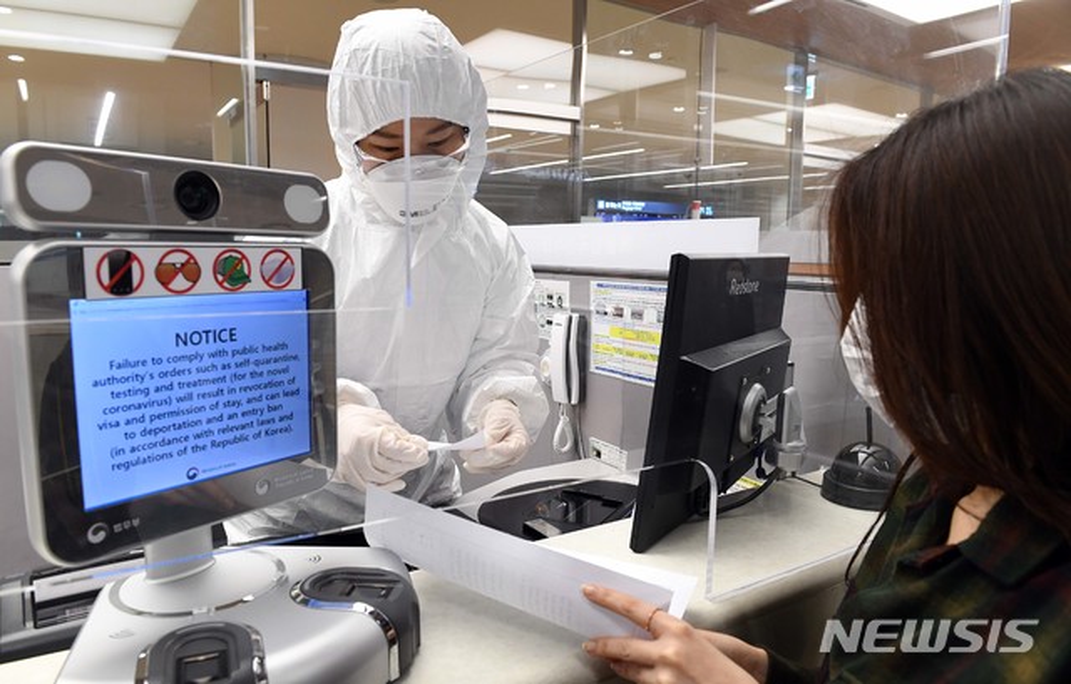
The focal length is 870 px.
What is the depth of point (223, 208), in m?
0.592
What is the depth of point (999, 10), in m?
1.334
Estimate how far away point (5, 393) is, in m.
0.547
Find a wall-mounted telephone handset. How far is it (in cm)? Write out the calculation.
Pixel: (566, 358)
Edge pixels: (566, 313), (566, 402)
Apparent span = 402 - 313 = 89 px
True span ~ 16.0 cm
Distance = focal length * true span / apparent span = 870 * 16.0 / 89 = 156.4 cm
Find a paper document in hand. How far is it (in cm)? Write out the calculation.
Pixel: (509, 567)
Edge pixels: (365, 517), (680, 614)
Apparent span = sqrt((680 - 365)**2 + (614 - 517)**2) = 330 px
True span ~ 28.2 cm
Distance = focal length * true span / apparent span = 870 * 28.2 / 330 = 74.3 cm
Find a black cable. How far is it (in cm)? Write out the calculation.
Pixel: (753, 494)
Edge pixels: (718, 514), (782, 472)
Apparent span = sqrt((782 - 718)**2 + (514 - 472)**2) = 77 px
True span ~ 9.3 cm
Distance = focal length * true span / apparent span = 870 * 9.3 / 77 = 105.1 cm
